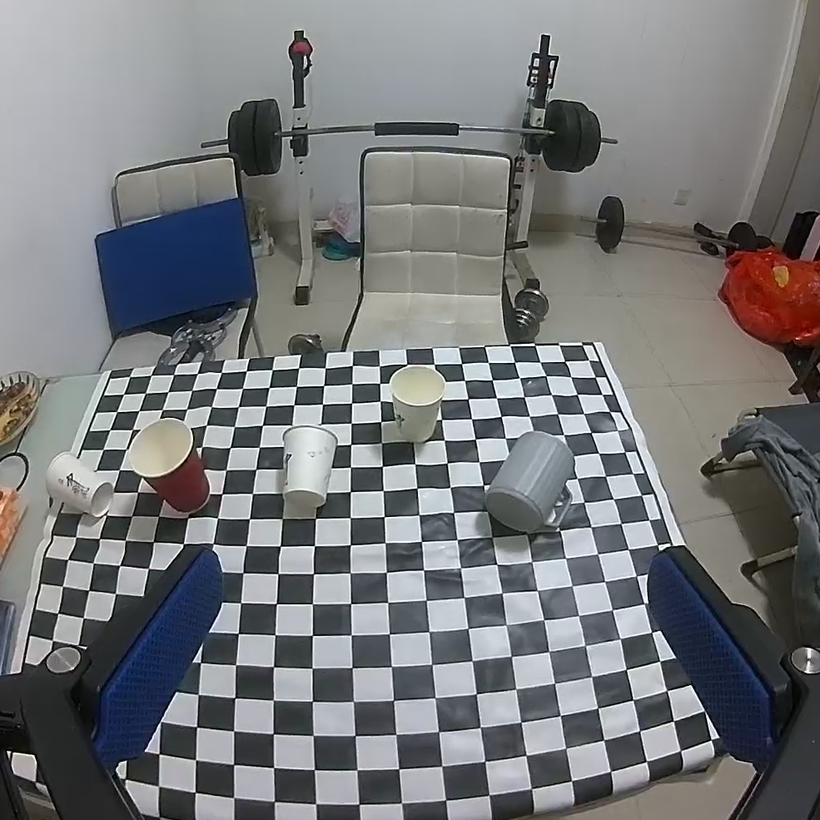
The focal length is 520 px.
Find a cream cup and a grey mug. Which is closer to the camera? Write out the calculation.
Cream cup: at (415, 402), depth ≈ 66.6 cm
Grey mug: at (531, 481), depth ≈ 60.0 cm
Depths: 60.0 < 66.6
Answer: grey mug
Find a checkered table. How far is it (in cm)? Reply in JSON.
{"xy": [405, 638], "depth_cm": 53.9}
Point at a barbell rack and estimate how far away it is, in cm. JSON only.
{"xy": [413, 130], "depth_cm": 184.4}
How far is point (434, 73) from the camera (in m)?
2.00
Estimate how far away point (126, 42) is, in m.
1.11
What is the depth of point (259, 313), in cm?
207.7
